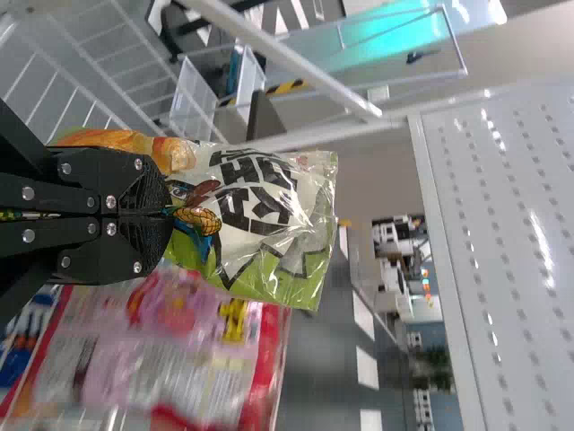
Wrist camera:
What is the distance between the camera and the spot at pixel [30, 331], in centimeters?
Looks like 35.9 cm.
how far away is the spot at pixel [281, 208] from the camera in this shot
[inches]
7.0 in from the camera.
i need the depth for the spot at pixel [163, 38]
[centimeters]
It's roughly 217.2 cm from the lens.
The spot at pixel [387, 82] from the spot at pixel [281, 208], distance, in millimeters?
My estimate is 1899 mm.
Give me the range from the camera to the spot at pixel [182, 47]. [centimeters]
Looks like 230.7 cm.
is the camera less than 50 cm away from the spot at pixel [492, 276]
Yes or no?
yes
